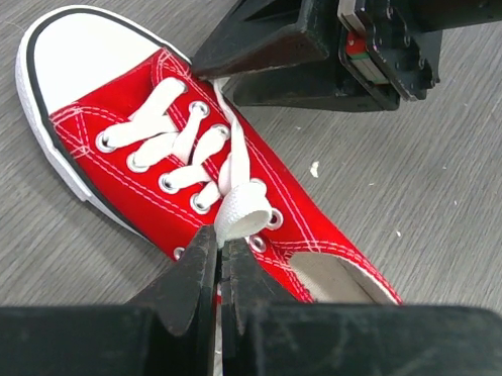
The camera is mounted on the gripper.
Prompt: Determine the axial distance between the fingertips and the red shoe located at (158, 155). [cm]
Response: approximately 4.9 cm

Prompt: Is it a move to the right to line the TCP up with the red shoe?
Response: no

